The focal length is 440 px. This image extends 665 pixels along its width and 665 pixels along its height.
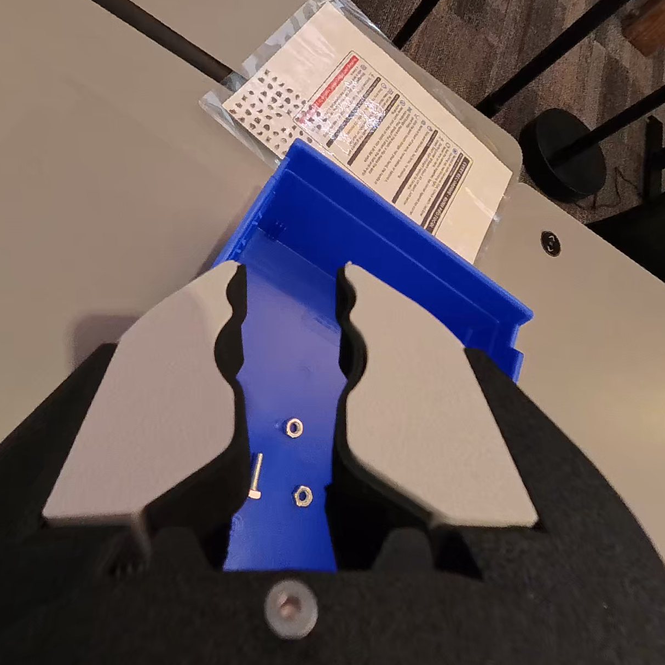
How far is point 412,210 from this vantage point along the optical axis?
17.40 inches

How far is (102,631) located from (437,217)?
0.454 meters

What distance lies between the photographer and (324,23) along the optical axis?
0.436 m

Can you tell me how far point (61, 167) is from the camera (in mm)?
295

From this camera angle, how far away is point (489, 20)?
182.3cm

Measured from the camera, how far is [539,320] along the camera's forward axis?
1.771 feet

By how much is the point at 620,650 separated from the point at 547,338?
1.740 ft

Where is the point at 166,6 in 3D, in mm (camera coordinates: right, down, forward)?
(-147, -287, 355)

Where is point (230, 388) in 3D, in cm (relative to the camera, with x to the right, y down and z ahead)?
(-2.0, 1.0, 8.3)

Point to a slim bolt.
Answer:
(256, 475)

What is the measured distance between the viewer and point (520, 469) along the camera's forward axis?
0.073 meters

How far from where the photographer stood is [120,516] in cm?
6.1

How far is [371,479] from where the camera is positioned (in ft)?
0.229
